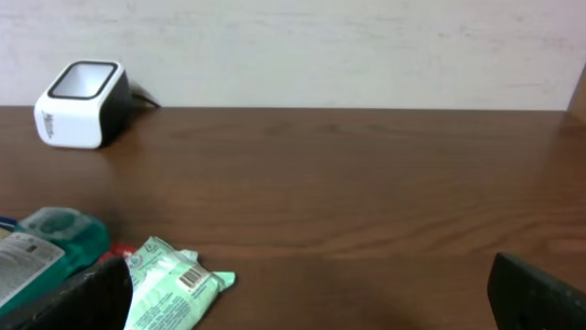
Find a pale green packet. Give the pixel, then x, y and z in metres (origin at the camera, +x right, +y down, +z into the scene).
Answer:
(168, 291), at (-0.089, 0.091, 0.254)

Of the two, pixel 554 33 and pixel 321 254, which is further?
pixel 554 33

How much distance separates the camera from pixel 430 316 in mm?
269

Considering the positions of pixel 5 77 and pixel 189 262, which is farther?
pixel 5 77

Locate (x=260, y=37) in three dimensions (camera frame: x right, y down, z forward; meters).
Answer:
(-0.051, -0.198, 0.544)

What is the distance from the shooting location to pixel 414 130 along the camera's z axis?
1.784 ft

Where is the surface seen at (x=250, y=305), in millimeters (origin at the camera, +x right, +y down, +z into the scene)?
(-33, 110, 277)

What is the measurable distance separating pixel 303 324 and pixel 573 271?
0.826ft

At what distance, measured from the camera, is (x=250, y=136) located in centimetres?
51.6

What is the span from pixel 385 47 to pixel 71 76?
46.4cm

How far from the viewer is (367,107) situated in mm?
608

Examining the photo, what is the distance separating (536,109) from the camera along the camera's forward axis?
61.8 centimetres

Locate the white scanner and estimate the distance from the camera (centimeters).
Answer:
(79, 104), 45.6 centimeters

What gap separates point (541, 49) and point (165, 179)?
0.618 m

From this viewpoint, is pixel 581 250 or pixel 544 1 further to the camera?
pixel 544 1

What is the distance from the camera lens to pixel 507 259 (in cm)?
8.7

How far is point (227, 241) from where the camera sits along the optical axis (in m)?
0.335

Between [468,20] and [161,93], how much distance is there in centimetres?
50.9

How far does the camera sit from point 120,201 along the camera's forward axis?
38.5 centimetres
